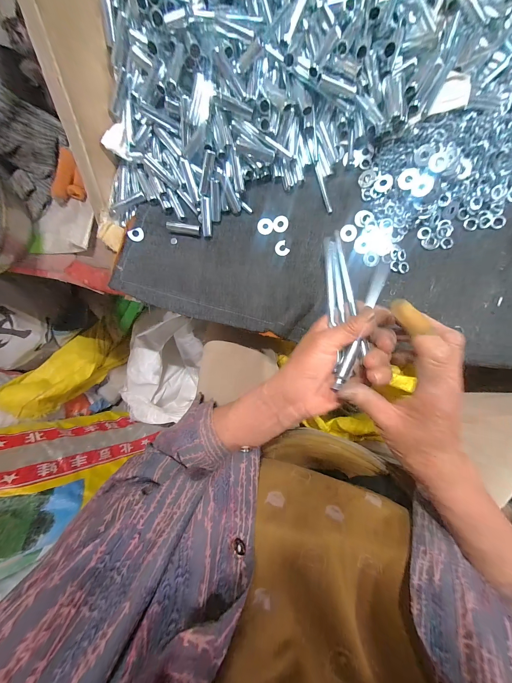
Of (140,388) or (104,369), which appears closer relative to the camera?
(140,388)

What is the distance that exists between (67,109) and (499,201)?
0.465m

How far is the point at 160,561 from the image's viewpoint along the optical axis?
15.8 centimetres

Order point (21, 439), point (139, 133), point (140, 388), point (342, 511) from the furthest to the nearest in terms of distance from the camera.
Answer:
1. point (140, 388)
2. point (21, 439)
3. point (139, 133)
4. point (342, 511)

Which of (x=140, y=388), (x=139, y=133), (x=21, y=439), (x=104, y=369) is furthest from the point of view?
(x=104, y=369)

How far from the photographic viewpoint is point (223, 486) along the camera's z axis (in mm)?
210

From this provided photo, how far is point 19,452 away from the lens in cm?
51.5

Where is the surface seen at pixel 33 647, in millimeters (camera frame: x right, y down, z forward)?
(-110, 151, 118)

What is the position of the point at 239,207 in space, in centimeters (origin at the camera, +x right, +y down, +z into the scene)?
(-2.0, -16.7, 29.9)

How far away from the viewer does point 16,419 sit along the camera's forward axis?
65.7cm

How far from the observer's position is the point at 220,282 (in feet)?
0.998

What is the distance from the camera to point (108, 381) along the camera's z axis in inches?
33.62

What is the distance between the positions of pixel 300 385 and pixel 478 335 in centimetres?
22.5

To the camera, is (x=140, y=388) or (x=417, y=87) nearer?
(x=417, y=87)

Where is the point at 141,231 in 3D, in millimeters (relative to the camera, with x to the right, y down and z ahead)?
(-148, -142, 312)

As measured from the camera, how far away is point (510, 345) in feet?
0.901

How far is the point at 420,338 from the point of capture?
0.613 feet

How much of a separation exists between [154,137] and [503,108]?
373mm

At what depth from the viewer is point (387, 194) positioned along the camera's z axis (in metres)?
0.274

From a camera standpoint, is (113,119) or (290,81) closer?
(290,81)

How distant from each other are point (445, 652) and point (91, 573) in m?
0.223

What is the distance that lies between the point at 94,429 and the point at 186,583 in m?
0.655

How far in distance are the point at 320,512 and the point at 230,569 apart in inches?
3.65
